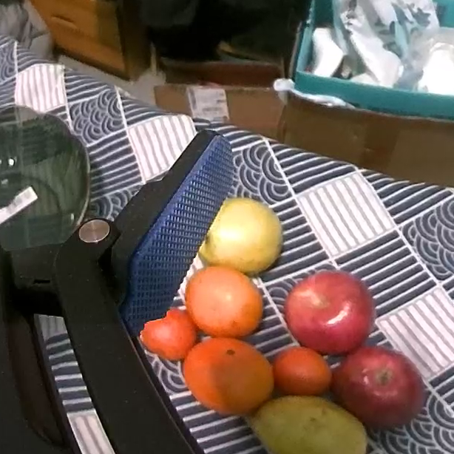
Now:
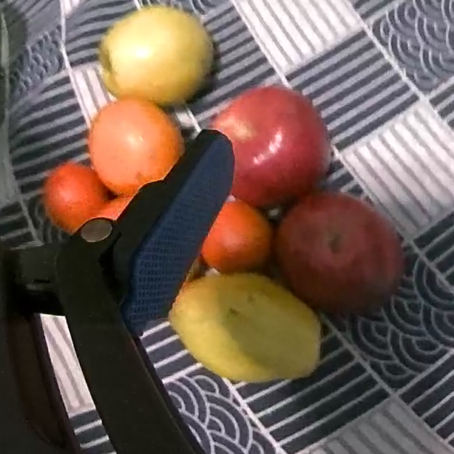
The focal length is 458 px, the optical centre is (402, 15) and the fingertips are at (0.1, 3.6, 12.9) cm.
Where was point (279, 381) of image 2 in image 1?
out of view
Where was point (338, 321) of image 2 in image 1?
[372, 434]
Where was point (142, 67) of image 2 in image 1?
[236, 247]
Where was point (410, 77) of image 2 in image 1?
[429, 268]
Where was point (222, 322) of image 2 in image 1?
[300, 427]
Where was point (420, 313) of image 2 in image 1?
[432, 431]
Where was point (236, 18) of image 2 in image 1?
[297, 212]
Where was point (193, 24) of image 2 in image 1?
[268, 214]
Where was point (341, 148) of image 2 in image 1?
[378, 316]
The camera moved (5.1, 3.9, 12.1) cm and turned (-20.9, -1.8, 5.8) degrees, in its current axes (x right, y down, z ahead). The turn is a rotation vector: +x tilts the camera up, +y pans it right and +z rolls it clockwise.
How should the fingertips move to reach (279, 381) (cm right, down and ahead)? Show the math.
In image 1: out of view, so can't triangulate
Depth by eye ≈ 18.8 cm
Right of the camera ≈ -6.9 cm
Down from the camera ≈ 20.5 cm
From the fingertips = (right, down, depth) - fingertips = (-6.9, 20.5, 18.8) - (0.1, 3.6, 12.9) = (-7.0, 16.9, 5.9) cm
Is that point where the fingertips would close? no
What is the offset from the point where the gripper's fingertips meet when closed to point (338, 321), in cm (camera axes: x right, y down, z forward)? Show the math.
In image 1: (372, 434)
Lens distortion: too large to triangulate
Depth by eye ≈ 22.4 cm
Right of the camera ≈ -3.8 cm
Down from the camera ≈ 18.0 cm
From the fingertips = (right, down, depth) - fingertips = (-3.8, 18.0, 22.4) - (0.1, 3.6, 12.9) = (-3.9, 14.4, 9.5) cm
Is that point where the fingertips would close? no
